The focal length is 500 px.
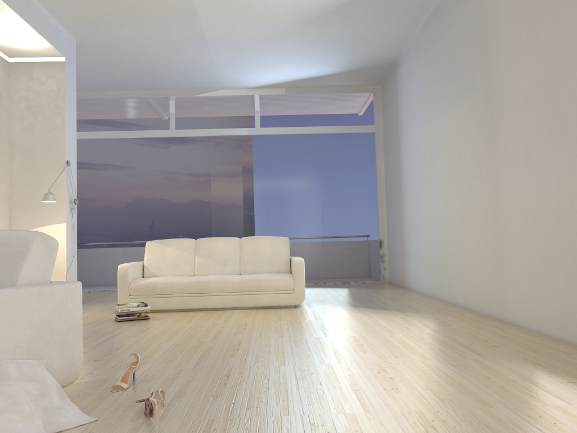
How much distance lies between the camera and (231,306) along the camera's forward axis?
577 centimetres

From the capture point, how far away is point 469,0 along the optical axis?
501cm

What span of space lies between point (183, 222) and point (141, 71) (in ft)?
23.3

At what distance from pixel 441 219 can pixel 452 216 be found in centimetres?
39

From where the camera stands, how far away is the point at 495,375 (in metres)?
2.70

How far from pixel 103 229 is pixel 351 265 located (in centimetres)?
722

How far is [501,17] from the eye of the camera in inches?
170

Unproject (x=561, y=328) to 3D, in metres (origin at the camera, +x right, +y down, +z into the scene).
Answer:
(1.93, 0.80, 3.54)

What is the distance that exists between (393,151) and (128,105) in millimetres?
5111

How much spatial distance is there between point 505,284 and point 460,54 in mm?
2467

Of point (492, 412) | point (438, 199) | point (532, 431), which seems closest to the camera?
point (532, 431)

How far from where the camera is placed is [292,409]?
224cm

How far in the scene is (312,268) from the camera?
8973mm

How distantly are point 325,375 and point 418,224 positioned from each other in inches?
180

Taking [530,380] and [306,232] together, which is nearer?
[530,380]

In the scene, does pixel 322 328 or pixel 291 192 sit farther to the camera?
pixel 291 192

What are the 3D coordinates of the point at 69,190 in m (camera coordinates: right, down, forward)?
(-2.83, -0.34, 6.46)

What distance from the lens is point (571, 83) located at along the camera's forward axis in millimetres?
3349

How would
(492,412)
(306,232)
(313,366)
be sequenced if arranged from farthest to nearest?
(306,232) → (313,366) → (492,412)

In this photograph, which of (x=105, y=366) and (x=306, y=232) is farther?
(x=306, y=232)

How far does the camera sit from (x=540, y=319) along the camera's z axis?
3.82 metres

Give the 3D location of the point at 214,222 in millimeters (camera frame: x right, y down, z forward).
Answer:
(-1320, 106, 8973)

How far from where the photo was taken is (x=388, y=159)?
28.5 ft
